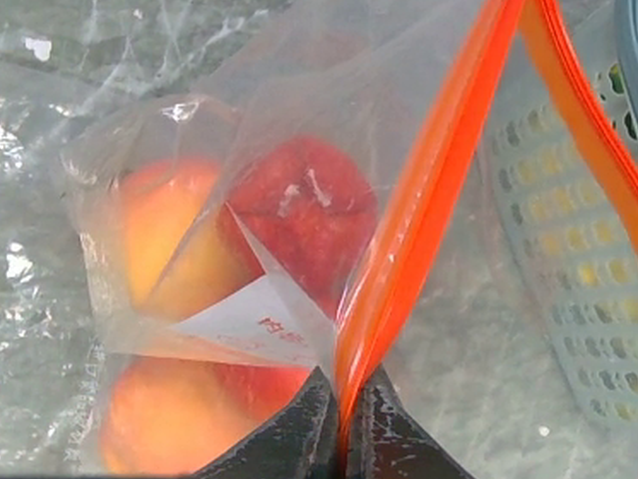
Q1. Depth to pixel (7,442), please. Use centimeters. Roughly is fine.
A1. ~32 cm

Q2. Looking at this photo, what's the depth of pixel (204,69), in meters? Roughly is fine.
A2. ~0.38 m

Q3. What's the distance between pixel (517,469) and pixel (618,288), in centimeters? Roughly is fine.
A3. ~14 cm

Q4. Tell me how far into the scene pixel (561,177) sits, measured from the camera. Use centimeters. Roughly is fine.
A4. ~35 cm

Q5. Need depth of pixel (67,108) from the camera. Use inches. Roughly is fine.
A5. ~14 in

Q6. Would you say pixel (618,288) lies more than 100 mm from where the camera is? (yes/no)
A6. Yes

